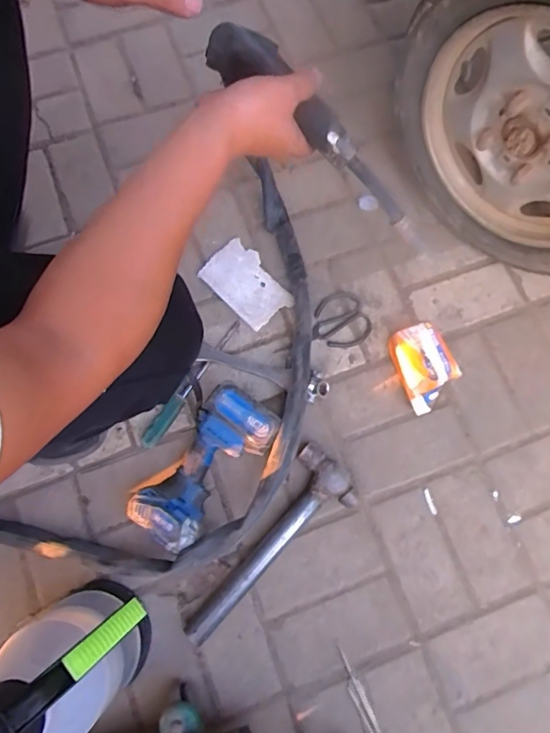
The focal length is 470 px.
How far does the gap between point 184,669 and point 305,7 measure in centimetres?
122.2

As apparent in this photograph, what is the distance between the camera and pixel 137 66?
915 millimetres

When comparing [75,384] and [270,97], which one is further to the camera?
[270,97]

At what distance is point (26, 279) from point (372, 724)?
706 millimetres

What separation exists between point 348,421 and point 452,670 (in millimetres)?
379

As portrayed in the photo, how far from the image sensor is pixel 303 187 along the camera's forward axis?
33.76 inches

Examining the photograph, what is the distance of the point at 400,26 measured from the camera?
3.181 feet

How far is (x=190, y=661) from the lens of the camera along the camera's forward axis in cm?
66.0

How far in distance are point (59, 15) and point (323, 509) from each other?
1070 millimetres

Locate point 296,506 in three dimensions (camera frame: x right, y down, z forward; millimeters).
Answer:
(32, 208, 704)

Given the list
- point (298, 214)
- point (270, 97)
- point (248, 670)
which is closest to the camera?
point (270, 97)

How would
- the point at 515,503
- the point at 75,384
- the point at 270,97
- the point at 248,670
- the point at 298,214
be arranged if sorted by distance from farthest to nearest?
the point at 298,214 > the point at 515,503 > the point at 248,670 > the point at 270,97 > the point at 75,384

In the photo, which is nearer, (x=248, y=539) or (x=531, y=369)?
(x=248, y=539)

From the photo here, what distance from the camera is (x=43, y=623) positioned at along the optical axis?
21.20 inches

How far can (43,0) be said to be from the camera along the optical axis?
93.4 centimetres

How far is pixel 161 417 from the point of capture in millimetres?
723

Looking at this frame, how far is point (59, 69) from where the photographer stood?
0.90 m

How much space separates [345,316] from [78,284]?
1.692 ft

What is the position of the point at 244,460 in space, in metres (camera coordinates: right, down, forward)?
(-0.049, 0.148, 0.747)

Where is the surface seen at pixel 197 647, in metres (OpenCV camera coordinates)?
(-0.107, 0.388, 0.654)

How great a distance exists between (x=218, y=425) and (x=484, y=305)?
49.2 cm

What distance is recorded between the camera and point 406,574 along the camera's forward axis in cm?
69.9

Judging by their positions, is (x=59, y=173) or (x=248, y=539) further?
(x=59, y=173)
